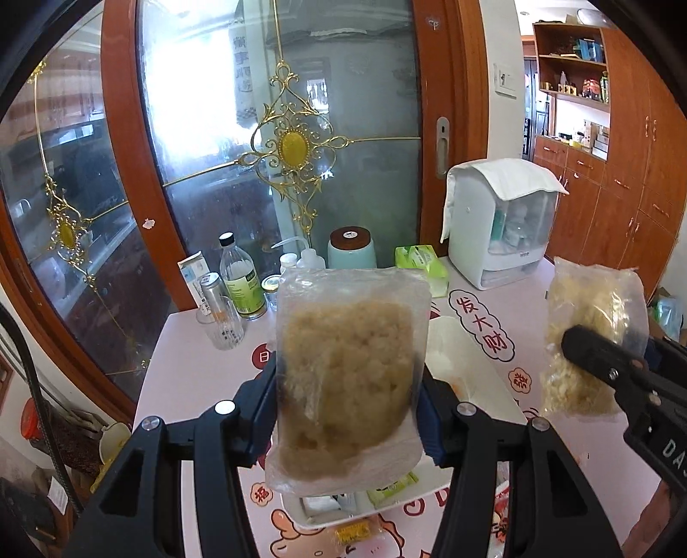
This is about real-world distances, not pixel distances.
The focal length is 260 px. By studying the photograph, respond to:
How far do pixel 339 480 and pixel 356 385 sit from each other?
0.150 feet

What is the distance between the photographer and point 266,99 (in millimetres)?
405

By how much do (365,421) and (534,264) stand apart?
2.314ft

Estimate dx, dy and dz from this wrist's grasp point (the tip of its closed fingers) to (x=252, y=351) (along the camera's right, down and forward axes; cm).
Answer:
(-17.9, 8.7, 37.3)

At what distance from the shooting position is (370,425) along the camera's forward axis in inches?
3.57

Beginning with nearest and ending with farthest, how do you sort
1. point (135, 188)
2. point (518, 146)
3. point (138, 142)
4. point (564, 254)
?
point (138, 142), point (135, 188), point (518, 146), point (564, 254)

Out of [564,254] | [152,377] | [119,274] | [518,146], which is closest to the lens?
[152,377]

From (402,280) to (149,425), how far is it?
0.104m

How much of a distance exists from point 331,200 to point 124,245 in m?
1.542

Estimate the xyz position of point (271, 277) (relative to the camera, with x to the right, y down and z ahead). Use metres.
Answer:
(-0.159, -0.030, 0.583)

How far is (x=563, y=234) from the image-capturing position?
1490 millimetres

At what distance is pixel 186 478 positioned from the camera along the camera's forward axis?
0.948 feet

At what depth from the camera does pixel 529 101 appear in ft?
5.276

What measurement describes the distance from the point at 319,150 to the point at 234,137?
18.1 cm

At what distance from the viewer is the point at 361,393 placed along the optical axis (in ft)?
0.301

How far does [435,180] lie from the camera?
1.925 ft

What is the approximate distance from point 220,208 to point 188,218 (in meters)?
0.079

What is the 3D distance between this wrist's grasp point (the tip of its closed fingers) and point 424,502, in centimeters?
30.4

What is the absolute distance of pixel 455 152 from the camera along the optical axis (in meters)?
0.545

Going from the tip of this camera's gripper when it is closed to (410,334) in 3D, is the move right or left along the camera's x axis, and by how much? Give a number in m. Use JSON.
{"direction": "right", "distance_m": 0.026}

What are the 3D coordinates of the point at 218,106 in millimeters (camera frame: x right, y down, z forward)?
(-243, -365, 385)

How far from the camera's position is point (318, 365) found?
94 mm

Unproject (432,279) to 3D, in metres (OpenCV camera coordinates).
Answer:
(0.195, -0.024, 0.544)

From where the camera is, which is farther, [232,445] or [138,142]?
[138,142]

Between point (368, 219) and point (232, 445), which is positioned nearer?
point (232, 445)

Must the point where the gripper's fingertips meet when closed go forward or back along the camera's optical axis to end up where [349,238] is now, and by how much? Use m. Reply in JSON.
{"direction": "forward", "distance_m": 0.414}

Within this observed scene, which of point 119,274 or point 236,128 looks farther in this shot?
point 119,274
